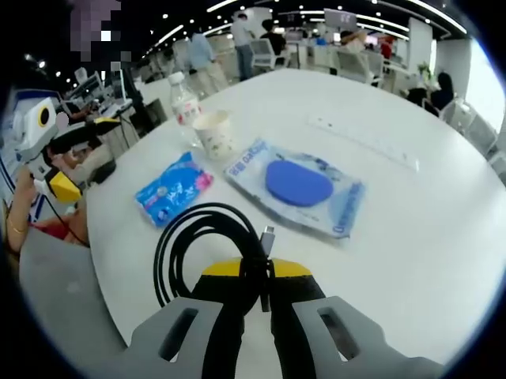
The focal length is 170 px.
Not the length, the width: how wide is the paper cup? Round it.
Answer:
~0.06 m.
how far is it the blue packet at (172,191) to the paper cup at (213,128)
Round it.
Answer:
~0.12 m.
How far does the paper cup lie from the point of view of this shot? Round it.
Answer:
~0.26 m.
